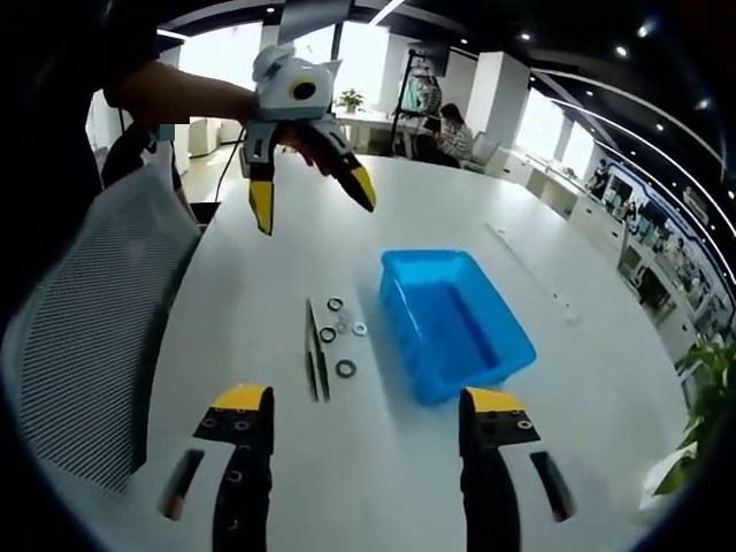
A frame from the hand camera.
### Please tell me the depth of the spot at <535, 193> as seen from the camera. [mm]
About 2481 mm

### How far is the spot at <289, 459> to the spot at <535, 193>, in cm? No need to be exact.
About 347 cm

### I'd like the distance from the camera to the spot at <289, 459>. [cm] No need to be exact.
About 15 cm

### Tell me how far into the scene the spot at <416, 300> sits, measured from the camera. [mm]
About 292 mm

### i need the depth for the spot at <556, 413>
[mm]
About 190 mm

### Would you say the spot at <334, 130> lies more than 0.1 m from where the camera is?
Yep

